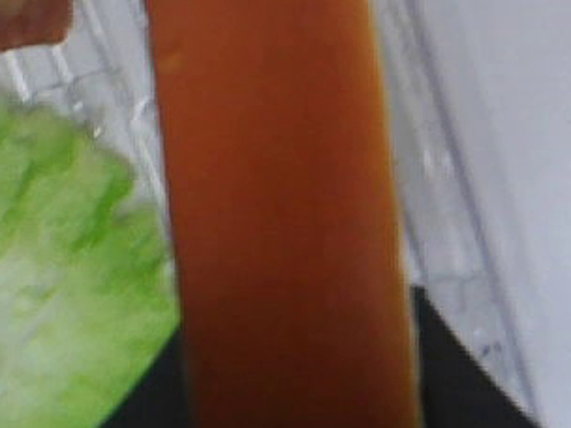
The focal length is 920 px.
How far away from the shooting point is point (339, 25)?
70 millimetres

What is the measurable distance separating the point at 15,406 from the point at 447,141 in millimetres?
121

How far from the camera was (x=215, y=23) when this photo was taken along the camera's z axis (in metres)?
0.068

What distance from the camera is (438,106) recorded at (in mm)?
210

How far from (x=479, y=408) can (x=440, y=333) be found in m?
0.016

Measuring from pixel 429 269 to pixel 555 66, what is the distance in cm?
5.6

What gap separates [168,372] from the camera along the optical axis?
9.6 centimetres

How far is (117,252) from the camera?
226 mm

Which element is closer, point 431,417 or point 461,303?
point 431,417

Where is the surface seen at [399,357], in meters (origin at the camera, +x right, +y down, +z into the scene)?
(0.009, 0.011, 0.075)

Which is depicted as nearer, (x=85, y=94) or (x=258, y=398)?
(x=258, y=398)

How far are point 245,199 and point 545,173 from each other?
15.8 centimetres

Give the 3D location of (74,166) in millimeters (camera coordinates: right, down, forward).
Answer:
(-49, -11, 219)

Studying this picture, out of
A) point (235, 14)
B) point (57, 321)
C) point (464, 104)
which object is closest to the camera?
point (235, 14)

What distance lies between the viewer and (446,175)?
0.216 m

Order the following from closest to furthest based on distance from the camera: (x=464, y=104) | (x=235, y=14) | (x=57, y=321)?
(x=235, y=14), (x=464, y=104), (x=57, y=321)

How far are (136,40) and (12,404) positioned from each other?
9.2cm

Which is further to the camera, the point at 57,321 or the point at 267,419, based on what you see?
the point at 57,321

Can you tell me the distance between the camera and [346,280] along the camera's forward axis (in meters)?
0.071

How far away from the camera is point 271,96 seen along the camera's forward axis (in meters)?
0.068

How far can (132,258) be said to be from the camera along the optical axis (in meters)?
0.226

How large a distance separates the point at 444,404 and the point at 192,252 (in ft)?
0.105

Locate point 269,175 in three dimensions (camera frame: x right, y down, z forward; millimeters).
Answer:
(-1, -3, 69)
